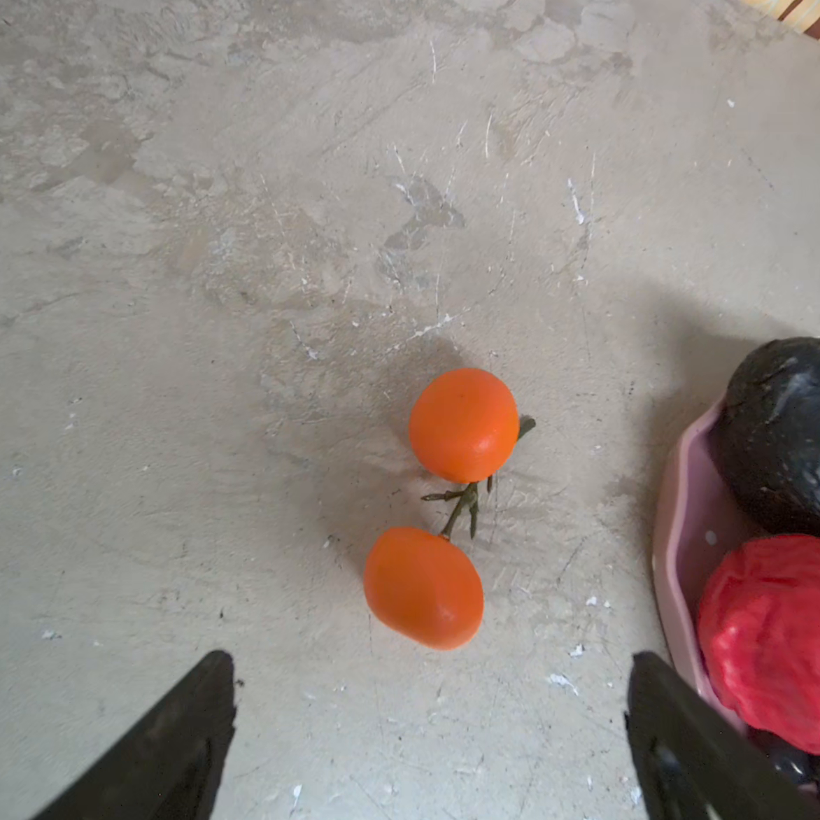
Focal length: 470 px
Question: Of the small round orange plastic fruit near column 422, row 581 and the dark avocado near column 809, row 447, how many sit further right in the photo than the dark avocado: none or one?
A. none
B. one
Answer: A

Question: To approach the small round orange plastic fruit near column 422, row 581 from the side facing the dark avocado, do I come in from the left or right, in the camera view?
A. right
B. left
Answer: A

